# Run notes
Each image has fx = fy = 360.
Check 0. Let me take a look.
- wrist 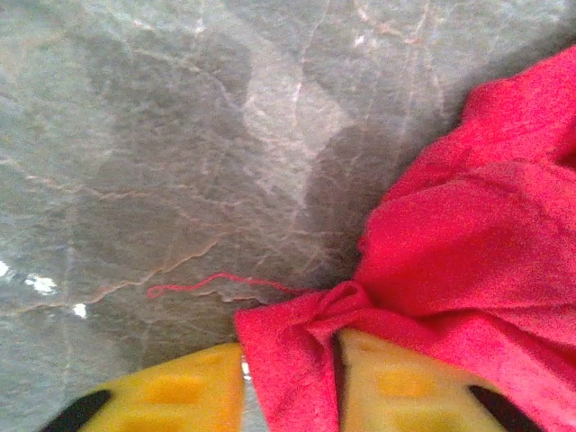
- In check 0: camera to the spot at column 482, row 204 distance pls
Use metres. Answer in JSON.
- {"result_m": 0.077}
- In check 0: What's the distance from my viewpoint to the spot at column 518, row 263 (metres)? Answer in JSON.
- {"result_m": 0.076}
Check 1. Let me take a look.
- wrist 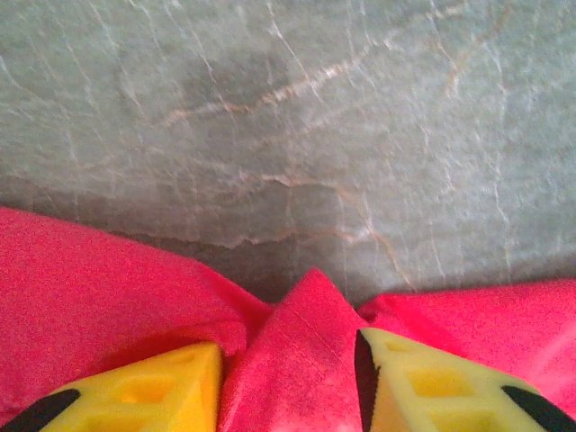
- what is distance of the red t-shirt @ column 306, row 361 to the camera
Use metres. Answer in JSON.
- {"result_m": 0.101}
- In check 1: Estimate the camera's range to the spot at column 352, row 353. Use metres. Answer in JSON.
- {"result_m": 0.106}
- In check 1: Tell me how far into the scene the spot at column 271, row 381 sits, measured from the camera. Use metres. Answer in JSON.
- {"result_m": 0.096}
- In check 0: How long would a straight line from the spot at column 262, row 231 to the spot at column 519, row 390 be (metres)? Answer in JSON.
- {"result_m": 0.070}
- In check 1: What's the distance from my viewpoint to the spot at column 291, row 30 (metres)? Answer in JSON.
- {"result_m": 0.099}
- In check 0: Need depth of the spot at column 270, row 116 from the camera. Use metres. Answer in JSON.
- {"result_m": 0.076}
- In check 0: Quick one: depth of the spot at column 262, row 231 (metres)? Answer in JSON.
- {"result_m": 0.084}
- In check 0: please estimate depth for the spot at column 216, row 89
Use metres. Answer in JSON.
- {"result_m": 0.071}
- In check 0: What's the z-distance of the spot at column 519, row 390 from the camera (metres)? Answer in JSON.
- {"result_m": 0.081}
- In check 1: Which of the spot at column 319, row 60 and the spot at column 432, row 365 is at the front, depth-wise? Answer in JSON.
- {"result": "spot at column 432, row 365"}
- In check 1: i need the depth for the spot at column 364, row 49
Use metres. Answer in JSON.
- {"result_m": 0.103}
